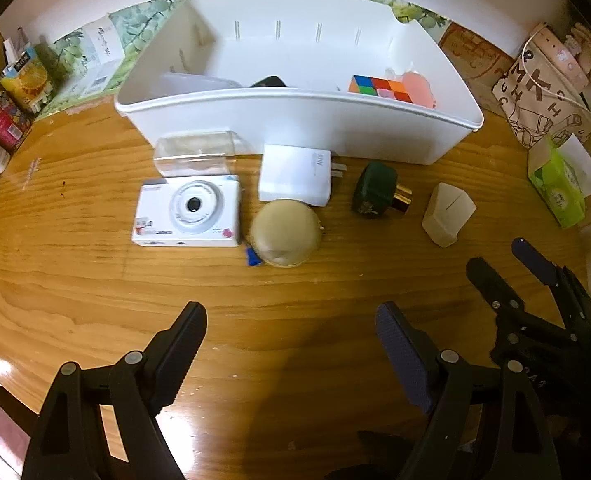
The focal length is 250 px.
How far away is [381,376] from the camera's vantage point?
177mm

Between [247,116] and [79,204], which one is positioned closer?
[247,116]

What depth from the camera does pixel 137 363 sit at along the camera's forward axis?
0.064m

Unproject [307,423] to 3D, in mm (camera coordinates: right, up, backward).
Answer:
(11, -145, -162)

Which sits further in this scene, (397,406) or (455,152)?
(455,152)

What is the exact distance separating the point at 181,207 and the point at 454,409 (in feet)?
0.652

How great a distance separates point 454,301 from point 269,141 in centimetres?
22.2

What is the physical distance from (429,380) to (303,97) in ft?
0.541

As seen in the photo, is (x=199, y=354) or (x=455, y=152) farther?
(x=455, y=152)

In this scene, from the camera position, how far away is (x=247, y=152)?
0.213m

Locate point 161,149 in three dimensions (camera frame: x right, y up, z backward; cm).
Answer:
(-10.4, 7.1, -16.9)

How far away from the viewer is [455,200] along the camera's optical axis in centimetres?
20.2

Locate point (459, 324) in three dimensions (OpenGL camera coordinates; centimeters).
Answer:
(15.6, -8.0, -19.4)

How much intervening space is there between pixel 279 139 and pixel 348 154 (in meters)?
0.067

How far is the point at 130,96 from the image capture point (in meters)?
0.147

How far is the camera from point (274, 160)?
193 mm

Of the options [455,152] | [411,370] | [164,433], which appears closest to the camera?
[411,370]

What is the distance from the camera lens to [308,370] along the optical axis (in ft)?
0.575

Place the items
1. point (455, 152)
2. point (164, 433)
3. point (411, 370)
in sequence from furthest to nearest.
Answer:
point (455, 152) → point (164, 433) → point (411, 370)

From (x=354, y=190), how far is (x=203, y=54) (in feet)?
0.925

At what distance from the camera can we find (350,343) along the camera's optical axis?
18.4 cm

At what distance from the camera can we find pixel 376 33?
0.268 meters

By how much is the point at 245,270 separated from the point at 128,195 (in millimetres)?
138
